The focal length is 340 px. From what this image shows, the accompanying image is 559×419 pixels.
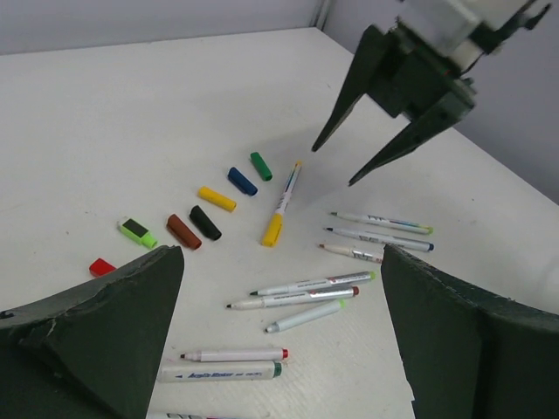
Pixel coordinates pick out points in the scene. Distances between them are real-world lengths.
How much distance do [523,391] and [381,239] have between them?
1.127 feet

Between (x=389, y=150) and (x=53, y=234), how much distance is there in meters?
0.307

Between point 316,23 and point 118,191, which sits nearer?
point 118,191

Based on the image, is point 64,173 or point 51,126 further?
point 51,126

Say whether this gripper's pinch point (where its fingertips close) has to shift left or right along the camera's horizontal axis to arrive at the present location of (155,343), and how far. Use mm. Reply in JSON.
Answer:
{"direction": "left", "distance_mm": 44}

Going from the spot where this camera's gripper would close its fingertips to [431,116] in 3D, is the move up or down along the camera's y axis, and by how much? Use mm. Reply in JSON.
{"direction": "up", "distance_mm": 91}

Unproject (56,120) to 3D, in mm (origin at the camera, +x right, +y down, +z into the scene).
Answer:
(-260, -108, 393)

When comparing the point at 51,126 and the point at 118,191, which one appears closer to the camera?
the point at 118,191

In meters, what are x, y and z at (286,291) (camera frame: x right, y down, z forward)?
(0.006, 0.075, 0.324)

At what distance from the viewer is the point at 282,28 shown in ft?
2.479

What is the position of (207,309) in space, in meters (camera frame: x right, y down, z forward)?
(-0.063, 0.084, 0.298)

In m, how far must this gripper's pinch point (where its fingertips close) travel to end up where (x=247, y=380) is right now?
0.168

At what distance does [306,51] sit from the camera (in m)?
0.684

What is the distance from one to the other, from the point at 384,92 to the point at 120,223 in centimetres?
27.4

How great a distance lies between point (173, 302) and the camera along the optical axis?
5.49 inches

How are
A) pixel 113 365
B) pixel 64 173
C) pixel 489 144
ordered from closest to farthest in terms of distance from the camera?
pixel 113 365
pixel 64 173
pixel 489 144

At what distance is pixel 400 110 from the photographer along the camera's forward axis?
31.2cm

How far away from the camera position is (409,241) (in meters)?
0.405

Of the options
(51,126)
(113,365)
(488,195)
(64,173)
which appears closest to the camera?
(113,365)

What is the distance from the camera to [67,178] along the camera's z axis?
346 mm

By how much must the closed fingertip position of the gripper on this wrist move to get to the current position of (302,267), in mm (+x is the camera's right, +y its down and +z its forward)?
(23, 38, 203)

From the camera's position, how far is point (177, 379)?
254 millimetres

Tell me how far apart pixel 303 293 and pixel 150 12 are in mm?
517

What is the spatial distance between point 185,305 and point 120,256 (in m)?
0.076

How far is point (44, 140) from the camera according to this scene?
0.369 meters

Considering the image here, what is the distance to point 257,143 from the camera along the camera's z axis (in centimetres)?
45.9
